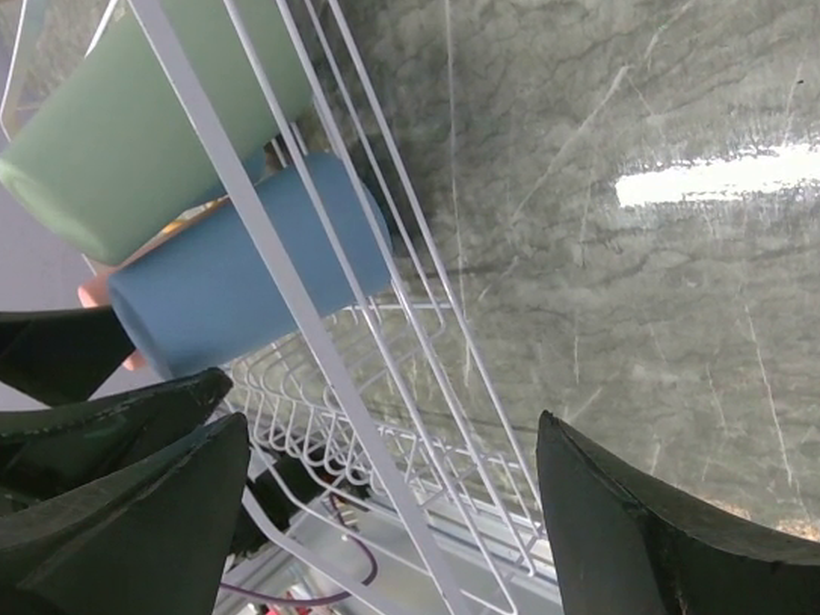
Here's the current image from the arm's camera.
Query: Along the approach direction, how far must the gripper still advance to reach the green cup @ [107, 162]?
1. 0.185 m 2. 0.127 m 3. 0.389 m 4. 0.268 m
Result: 2.
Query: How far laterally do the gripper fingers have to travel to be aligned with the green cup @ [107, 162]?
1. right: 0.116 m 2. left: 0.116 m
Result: 2.
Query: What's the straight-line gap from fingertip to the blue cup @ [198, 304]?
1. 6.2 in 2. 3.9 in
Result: 1.
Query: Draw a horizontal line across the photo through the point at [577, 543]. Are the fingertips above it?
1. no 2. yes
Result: 2.
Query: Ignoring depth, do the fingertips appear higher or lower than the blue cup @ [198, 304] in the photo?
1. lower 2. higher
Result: 1.
